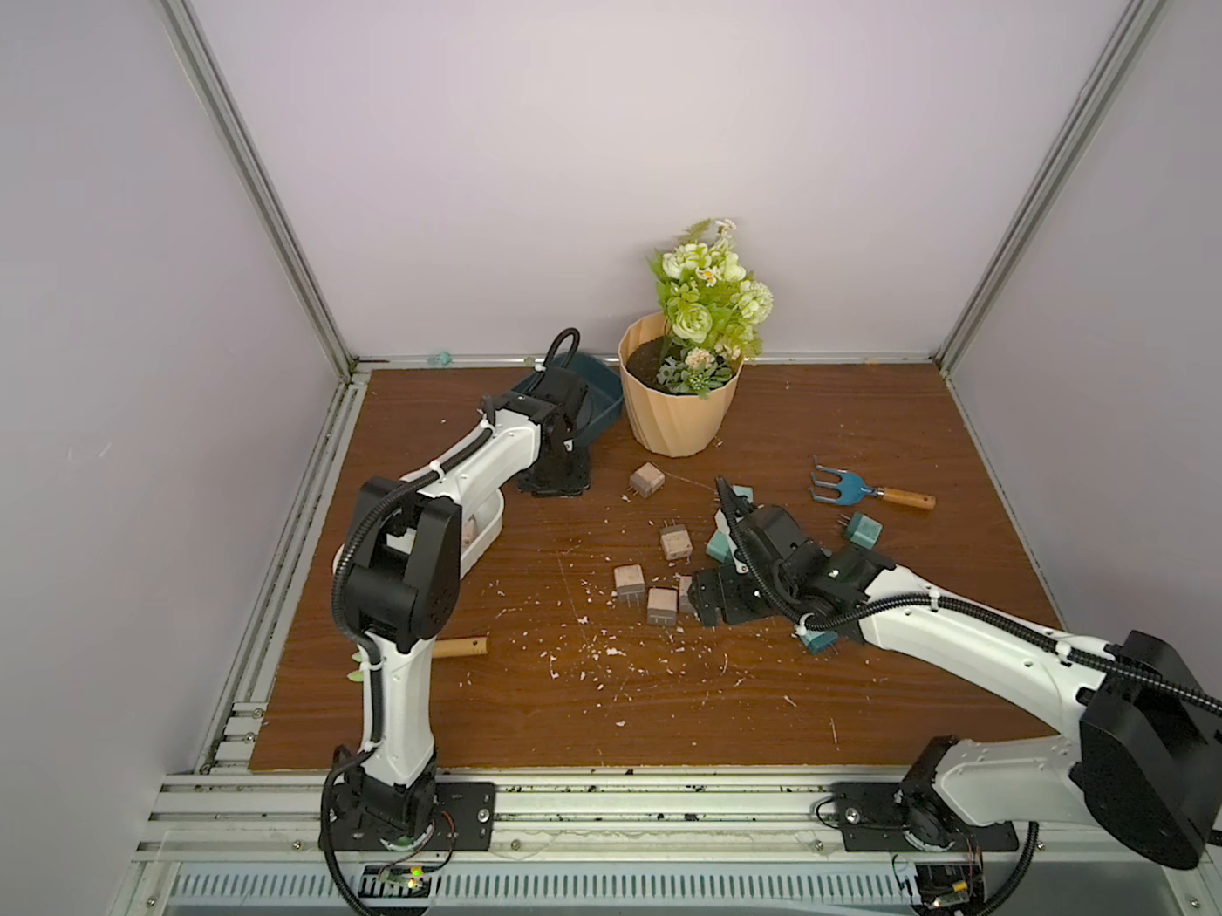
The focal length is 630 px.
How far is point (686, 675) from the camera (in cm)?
85.5
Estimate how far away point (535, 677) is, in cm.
85.8
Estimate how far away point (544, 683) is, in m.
0.85
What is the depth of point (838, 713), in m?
0.83
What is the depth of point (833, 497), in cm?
104.0
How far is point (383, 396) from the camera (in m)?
1.20
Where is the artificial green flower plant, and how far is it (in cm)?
(715, 310), 91.9 cm
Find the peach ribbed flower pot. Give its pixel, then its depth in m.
(671, 423), 0.991 m
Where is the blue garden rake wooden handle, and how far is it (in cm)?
(853, 488), 104.7 cm
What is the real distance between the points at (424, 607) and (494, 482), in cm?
14.6
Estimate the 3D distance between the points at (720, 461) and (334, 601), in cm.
74.1
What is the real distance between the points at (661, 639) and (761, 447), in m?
0.39
